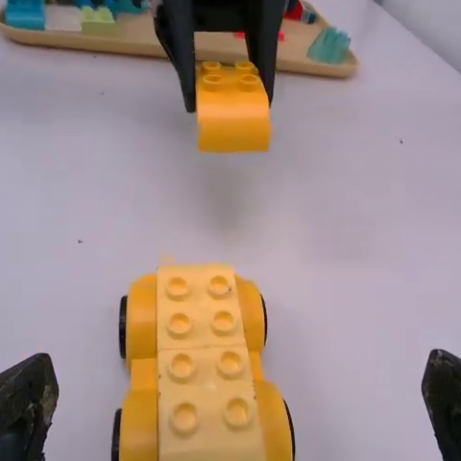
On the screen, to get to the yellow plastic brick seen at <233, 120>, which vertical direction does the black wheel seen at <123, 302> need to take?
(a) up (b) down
a
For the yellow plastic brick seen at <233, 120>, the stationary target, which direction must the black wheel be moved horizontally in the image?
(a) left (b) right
b
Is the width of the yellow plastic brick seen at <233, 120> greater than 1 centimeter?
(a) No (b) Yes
b
